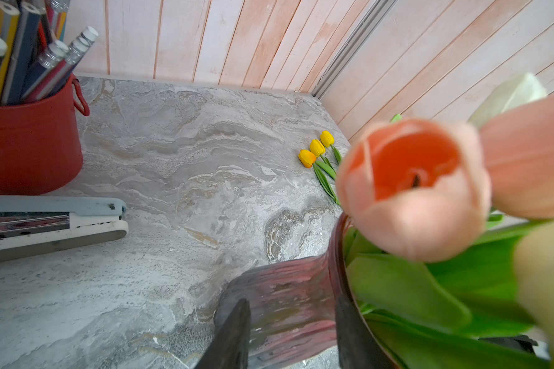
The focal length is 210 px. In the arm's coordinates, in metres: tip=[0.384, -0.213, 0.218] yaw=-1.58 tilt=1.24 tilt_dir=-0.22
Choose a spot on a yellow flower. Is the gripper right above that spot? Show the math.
Yellow flower: at (308, 158)
Where the gripper would land: (192, 348)
Offset right in the picture: about 0.145 m
Offset up in the picture: about 0.336 m
Picture right, in the arm's axes = (cos(yaw), sin(yaw)) = (cos(-1.58), sin(-1.58)) = (-0.009, -1.000)
Picture up, in the arm's axes = (-sin(yaw), cos(yaw)) = (1.000, -0.009)
Move = offset right * picture right + offset up * picture up = 0.145 * (-0.009, -1.000) + 0.336 * (1.000, -0.009) = (0.335, -0.148) m
New position = tip + move = (0.384, -0.213) + (0.335, -0.148) = (0.719, -0.361) m
Distance to move = sqrt(0.335^2 + (-0.148)^2) = 0.366 m
Lined up (within 0.02 m)? 0.366 >= 0.02, so no
